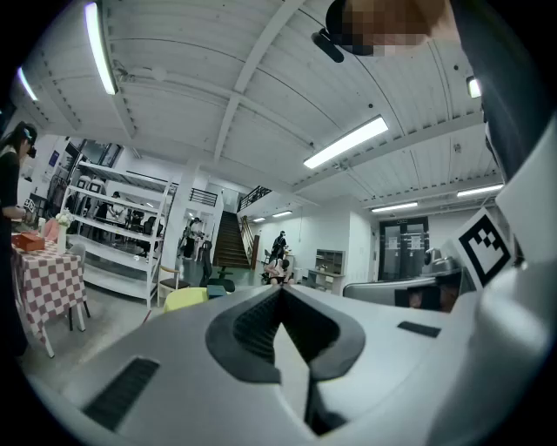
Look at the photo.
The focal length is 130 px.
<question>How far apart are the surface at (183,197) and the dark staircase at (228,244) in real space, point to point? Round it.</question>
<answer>They're about 2.6 m apart.</answer>
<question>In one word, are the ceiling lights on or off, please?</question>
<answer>On</answer>
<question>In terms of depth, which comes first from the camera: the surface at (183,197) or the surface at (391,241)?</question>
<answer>The surface at (183,197) sits closer.</answer>
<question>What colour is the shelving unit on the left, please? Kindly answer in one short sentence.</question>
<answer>The shelving unit is white.</answer>
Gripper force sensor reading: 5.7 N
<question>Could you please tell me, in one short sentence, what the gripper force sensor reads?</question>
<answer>The gripper force sensor reads 5.7 N.</answer>
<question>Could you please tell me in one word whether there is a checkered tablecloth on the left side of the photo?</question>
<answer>Yes</answer>
